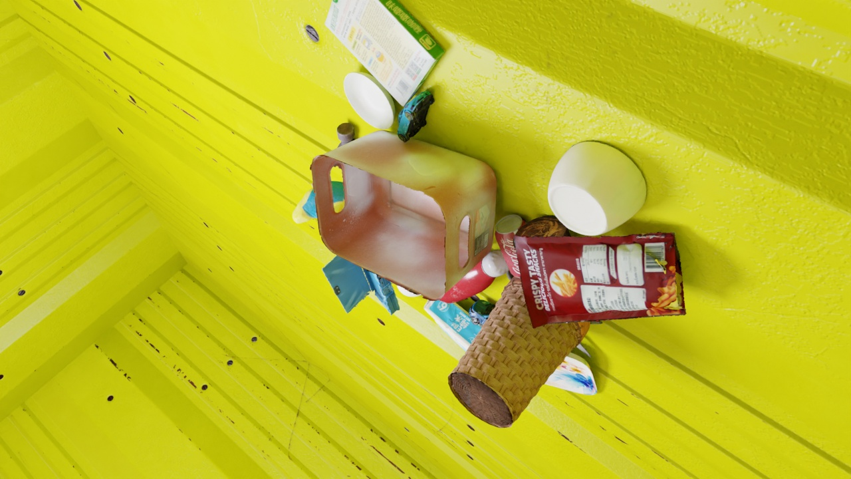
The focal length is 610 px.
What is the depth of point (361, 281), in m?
1.286
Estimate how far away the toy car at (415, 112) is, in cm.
90.4
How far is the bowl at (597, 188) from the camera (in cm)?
74.9
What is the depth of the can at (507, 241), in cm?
95.6
